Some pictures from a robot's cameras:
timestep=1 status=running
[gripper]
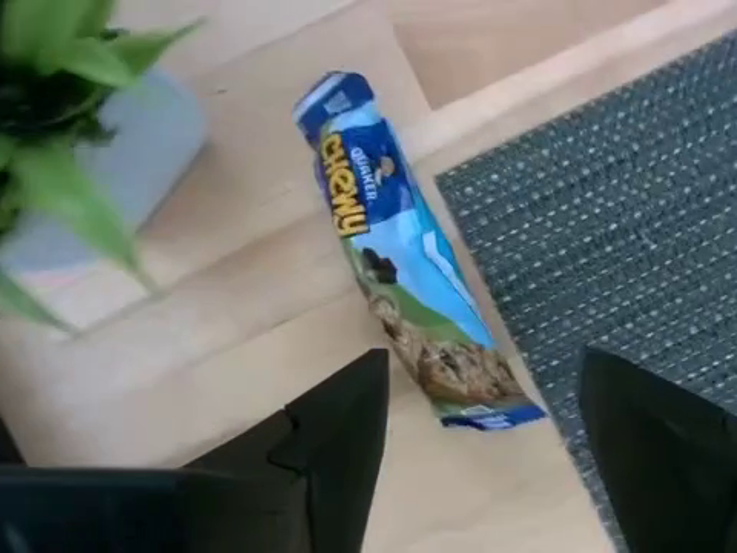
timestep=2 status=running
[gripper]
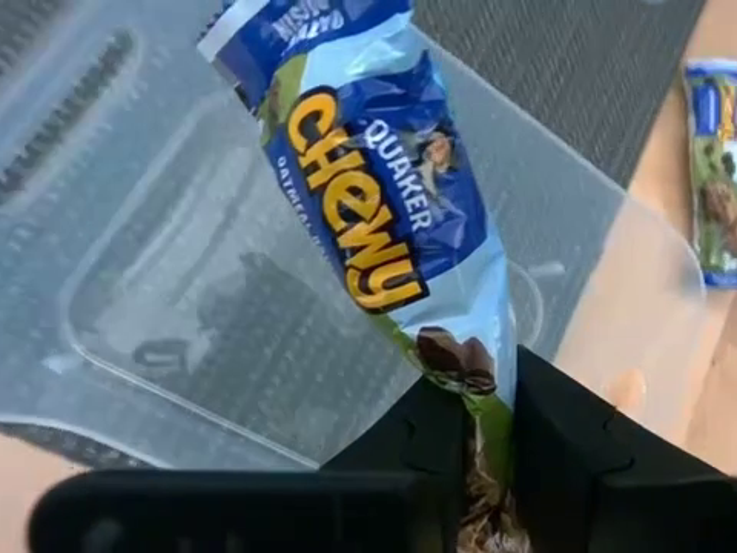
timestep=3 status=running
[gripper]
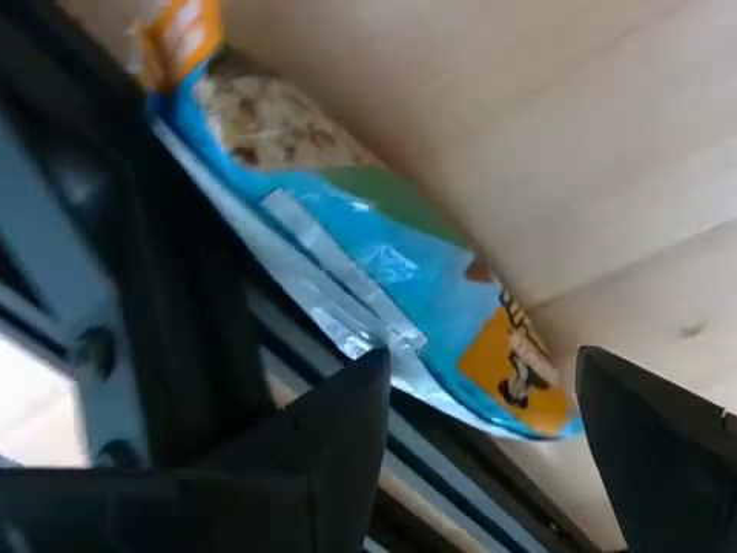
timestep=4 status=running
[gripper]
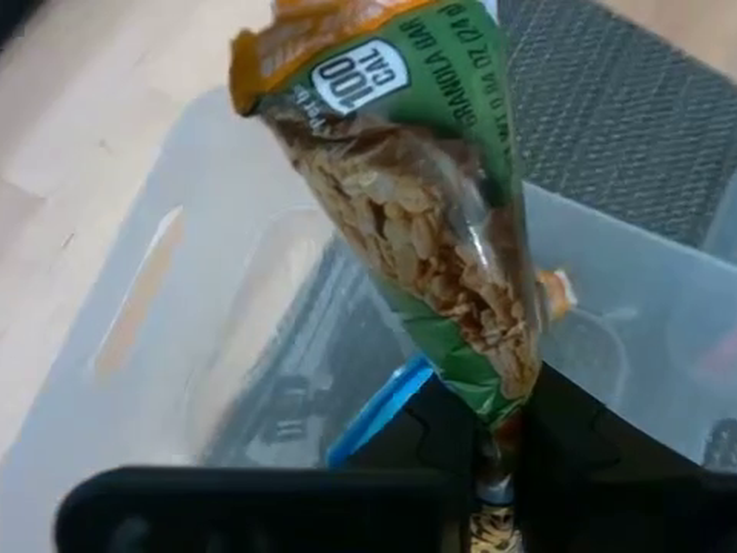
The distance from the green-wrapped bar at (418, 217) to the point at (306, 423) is 15.4 cm.
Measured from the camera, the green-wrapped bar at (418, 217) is 6.5 cm away.
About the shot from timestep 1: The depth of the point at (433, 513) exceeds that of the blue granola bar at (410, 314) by 2.8 cm.
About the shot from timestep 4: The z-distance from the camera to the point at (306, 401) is 20.1 cm.
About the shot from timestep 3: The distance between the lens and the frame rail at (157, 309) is 9.0 cm.
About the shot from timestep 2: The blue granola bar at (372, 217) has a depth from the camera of 7.5 cm.
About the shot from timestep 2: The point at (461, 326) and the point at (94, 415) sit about 16.0 cm from each other.
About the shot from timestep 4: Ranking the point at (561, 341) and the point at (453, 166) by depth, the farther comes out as the point at (561, 341).
